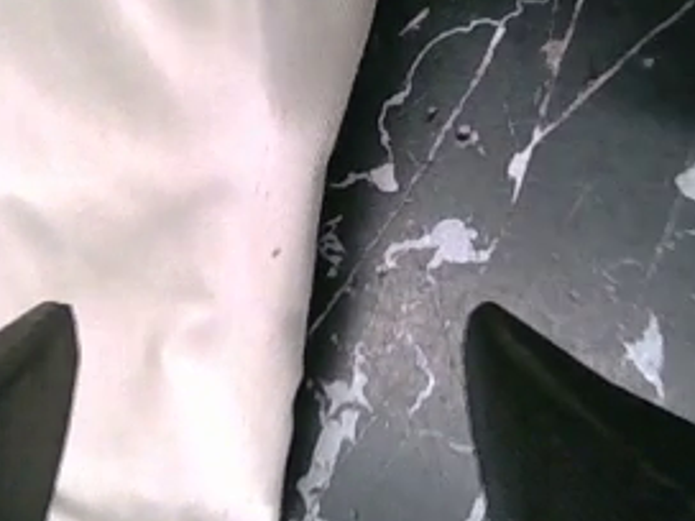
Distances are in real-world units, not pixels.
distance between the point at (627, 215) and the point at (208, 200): 78 mm
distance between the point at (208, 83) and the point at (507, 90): 55 mm
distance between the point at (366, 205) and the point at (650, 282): 56 mm
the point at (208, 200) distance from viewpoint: 195 mm
